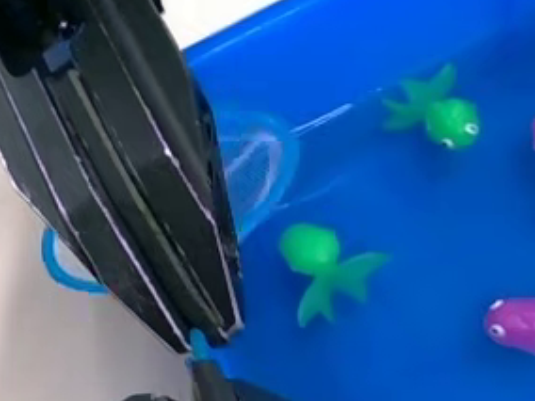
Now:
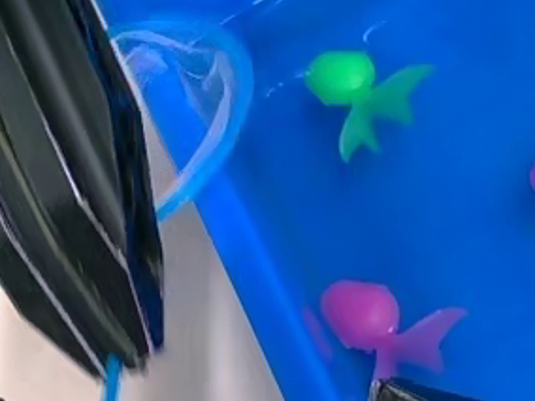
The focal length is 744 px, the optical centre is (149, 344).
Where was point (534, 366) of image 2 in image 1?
out of view
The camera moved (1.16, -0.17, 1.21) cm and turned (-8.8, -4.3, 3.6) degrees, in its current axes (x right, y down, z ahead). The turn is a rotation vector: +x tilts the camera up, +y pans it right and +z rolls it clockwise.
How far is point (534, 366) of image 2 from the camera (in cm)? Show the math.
In image 1: out of view, so can't triangulate
Depth by eye: about 18.5 cm
